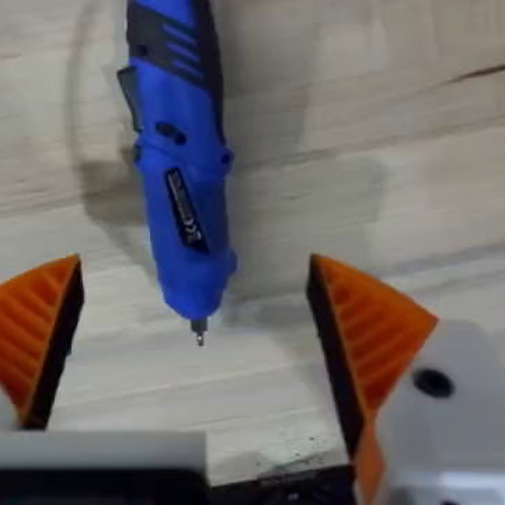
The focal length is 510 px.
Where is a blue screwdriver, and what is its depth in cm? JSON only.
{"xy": [170, 77], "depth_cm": 26.2}
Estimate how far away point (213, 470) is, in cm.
39.9
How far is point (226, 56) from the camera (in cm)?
29.4
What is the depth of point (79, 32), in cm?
28.8
